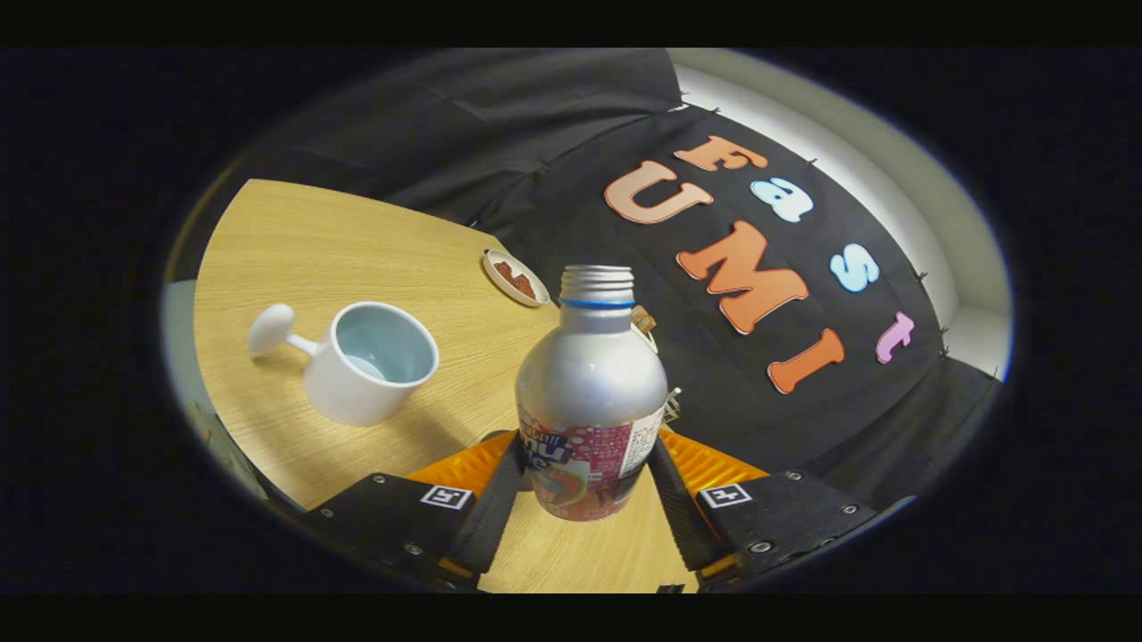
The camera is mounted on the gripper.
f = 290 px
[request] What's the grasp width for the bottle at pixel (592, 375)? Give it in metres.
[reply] 0.056
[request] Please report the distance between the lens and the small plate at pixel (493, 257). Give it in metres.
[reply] 0.617
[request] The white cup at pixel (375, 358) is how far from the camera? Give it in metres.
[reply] 0.189
